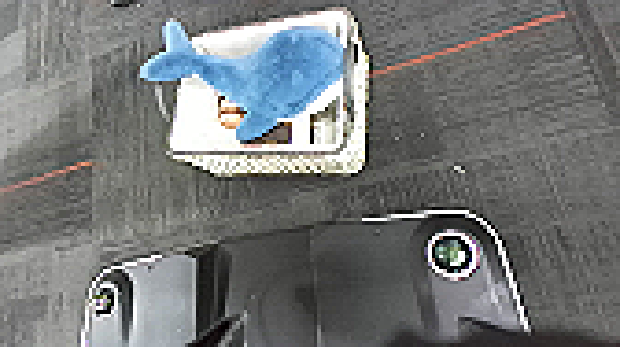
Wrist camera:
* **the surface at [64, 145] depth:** 103.6 centimetres
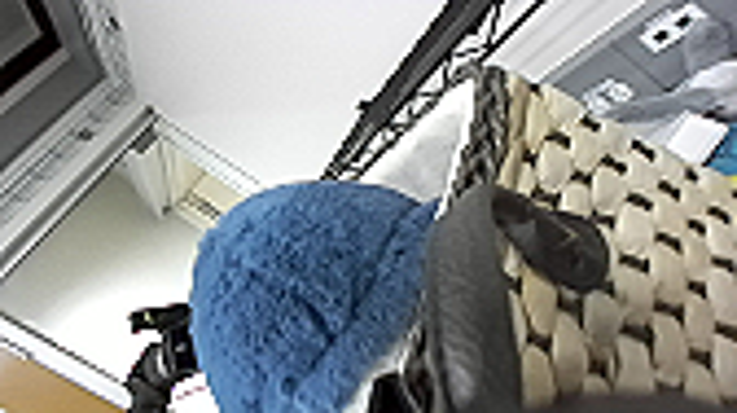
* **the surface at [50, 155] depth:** 133.5 centimetres
